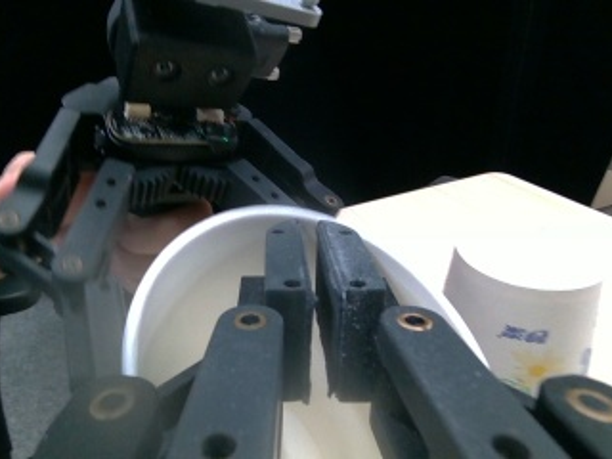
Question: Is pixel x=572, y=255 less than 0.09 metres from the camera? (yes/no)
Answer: no

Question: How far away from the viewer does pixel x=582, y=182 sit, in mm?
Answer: 1302 millimetres

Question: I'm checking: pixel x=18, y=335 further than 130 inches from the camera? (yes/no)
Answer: no

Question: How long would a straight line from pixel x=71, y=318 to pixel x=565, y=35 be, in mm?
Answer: 1326 millimetres

